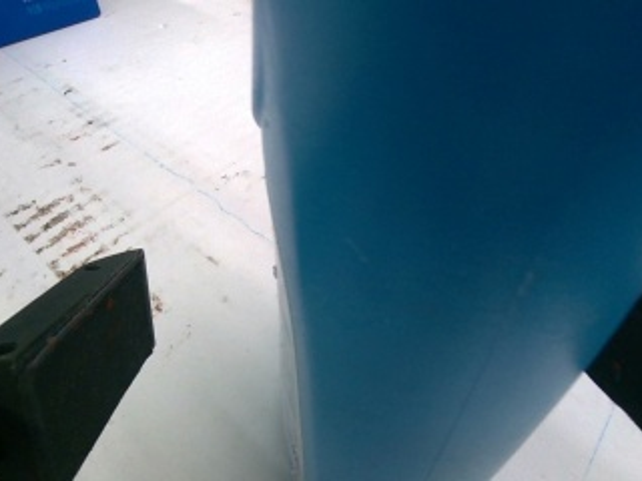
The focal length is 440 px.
In terms of distance to the camera, between point column 63, row 457 and point column 229, row 429 the larger belongs to point column 229, row 429.
In terms of distance to the camera, between point column 237, row 359 and point column 49, row 123 the larger belongs to point column 49, row 123.
In terms of distance to the camera, between point column 199, row 91 and point column 101, row 23 the larger belongs to point column 101, row 23.
Point column 277, row 423 and point column 237, row 359 are 2.9 cm apart.
The estimated depth of point column 277, row 423 from the camera is 15.1 cm.
The actual distance between point column 63, row 457 and point column 229, row 429 is close to 9.1 cm.
